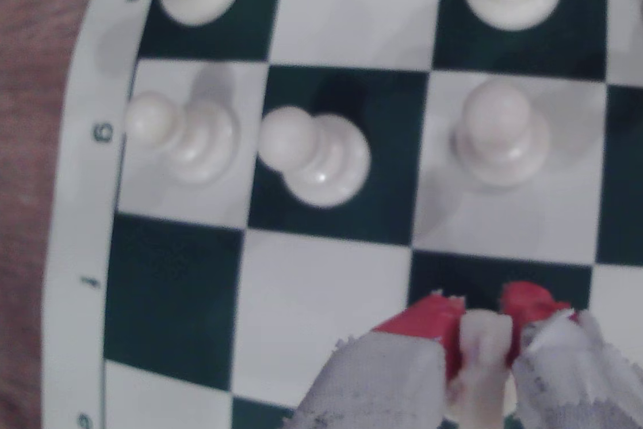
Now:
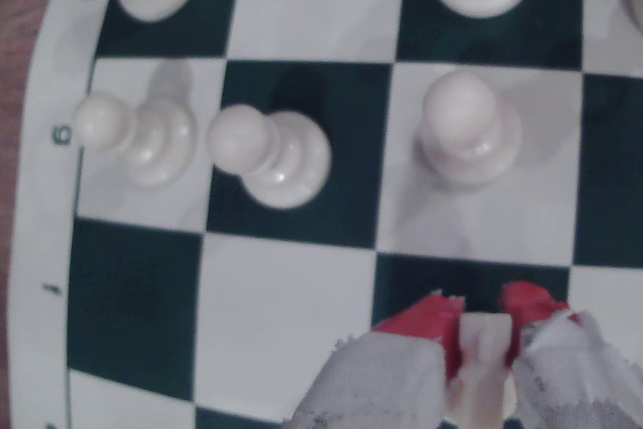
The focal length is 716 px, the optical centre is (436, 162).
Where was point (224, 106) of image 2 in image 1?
[270, 108]
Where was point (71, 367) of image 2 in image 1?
[107, 358]
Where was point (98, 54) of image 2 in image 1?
[140, 55]
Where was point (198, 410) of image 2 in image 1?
[235, 399]
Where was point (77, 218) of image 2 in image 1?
[118, 213]
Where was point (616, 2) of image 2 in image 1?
[638, 17]
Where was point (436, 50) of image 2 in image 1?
[470, 60]
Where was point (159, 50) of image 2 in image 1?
[201, 53]
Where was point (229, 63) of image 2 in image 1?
[272, 67]
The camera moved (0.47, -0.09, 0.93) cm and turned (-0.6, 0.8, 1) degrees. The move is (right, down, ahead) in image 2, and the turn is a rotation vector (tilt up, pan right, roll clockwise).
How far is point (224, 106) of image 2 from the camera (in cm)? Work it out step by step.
Same point in image 1: (270, 108)
Lens distortion: too large to triangulate
Depth ≈ 14.7 cm
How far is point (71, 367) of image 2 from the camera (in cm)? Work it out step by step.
Same point in image 1: (107, 358)
Lens distortion: too large to triangulate
Depth ≈ 14.4 cm
